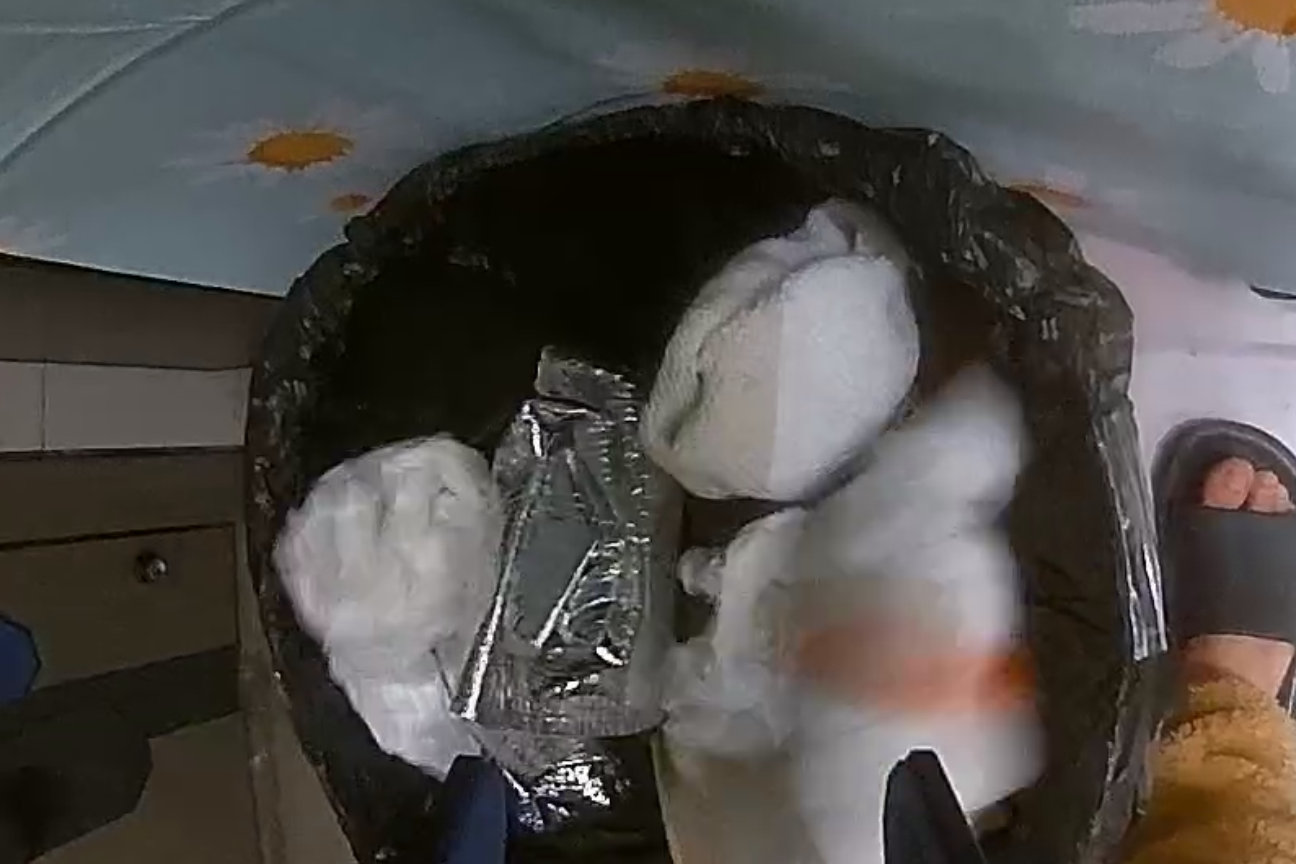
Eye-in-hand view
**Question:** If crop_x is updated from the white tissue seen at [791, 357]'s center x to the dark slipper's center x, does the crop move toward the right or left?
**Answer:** right

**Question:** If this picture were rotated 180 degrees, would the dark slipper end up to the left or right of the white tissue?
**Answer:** left

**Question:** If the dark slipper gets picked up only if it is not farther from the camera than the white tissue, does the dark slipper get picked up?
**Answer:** no

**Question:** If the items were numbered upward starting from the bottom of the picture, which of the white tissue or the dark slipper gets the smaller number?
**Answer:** the dark slipper

